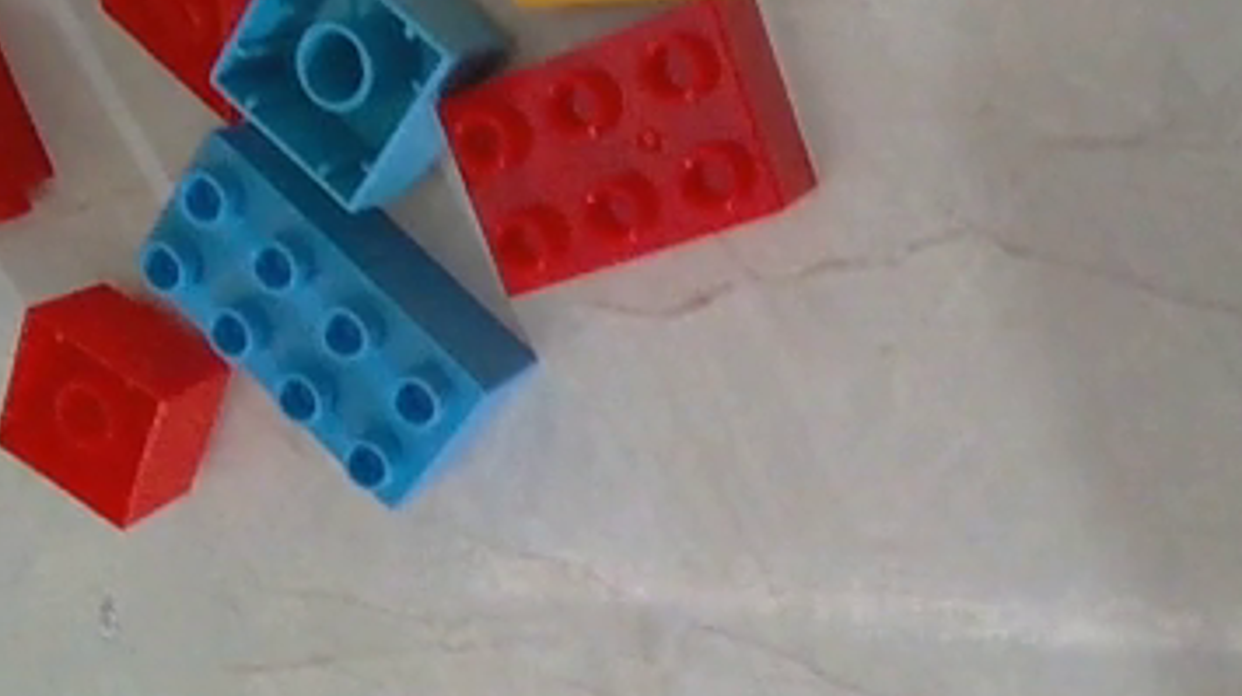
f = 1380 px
If x runs from the photo's left edge rightward, is the small red lego @ (110, 407)'s x minus the blue brick @ (369, 344)'s x positive?
1: no
2: yes
1

With a horizontal ruler's zero at the left edge of the photo, which has the larger reading, the blue brick @ (369, 344) or the small red lego @ (110, 407)?
1: the small red lego
2: the blue brick
2

